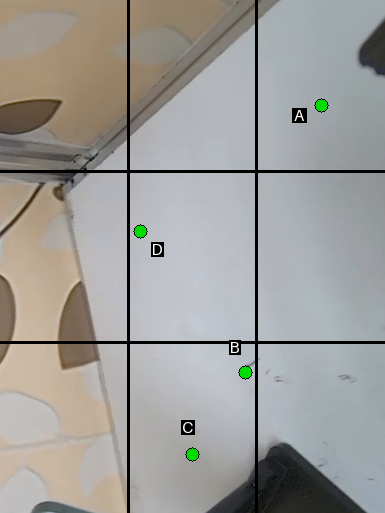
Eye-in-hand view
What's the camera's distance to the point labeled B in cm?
34.5 centimeters
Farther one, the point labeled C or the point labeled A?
the point labeled C
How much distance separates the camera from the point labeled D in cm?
43.3 centimeters
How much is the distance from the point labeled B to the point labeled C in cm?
10.0 centimeters
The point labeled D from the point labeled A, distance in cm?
18.7 centimeters
